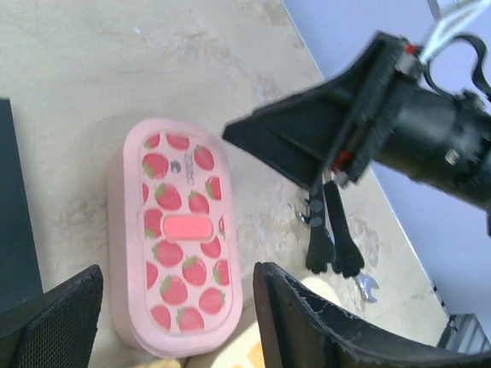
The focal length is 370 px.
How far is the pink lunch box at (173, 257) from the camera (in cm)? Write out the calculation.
Physical size ≈ 19.1 cm
Edges: (165, 119), (180, 357)
Size in pixels = √((180 − 165)² + (357 − 119)²) = 238 px
Distance = focal length × physical size / size in pixels = 370 × 19.1 / 238 = 29.7 cm
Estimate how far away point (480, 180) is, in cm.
22.2
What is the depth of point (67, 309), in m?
0.101
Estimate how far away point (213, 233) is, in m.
0.311
